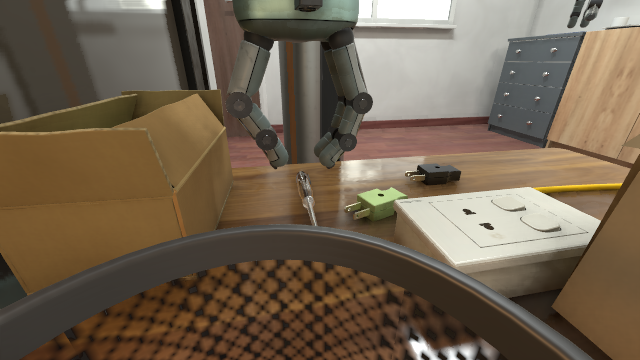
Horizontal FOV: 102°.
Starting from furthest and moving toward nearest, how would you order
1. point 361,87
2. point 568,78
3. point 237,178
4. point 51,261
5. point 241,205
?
point 568,78 > point 237,178 > point 241,205 > point 361,87 > point 51,261

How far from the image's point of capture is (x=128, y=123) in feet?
0.451

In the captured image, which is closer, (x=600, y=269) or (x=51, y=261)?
(x=600, y=269)

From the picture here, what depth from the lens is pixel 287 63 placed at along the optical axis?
63.3cm

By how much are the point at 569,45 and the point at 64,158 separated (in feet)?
8.719

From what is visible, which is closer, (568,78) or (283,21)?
(283,21)

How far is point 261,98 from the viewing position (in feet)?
7.301

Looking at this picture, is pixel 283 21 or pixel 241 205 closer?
pixel 283 21

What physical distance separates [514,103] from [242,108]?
9.004 feet

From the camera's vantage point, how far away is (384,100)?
8.341 feet

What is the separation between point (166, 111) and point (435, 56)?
280.3 centimetres

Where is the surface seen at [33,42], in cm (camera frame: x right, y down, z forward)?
(-24.1, -11.5, 21.8)

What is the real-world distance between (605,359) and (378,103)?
2599 millimetres

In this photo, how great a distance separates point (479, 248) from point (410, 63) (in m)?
2.674

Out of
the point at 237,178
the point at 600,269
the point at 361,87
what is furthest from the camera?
the point at 237,178

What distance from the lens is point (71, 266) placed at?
0.150 m

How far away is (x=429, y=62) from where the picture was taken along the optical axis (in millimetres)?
2467

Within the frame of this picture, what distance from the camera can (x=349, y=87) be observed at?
0.672ft

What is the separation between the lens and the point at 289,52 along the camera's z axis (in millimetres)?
619

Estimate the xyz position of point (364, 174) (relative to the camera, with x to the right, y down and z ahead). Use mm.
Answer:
(55, -7, 321)

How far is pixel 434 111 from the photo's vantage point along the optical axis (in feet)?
8.800

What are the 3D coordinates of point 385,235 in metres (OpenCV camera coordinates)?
(0.053, 0.045, 0.209)

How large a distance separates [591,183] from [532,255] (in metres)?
0.258
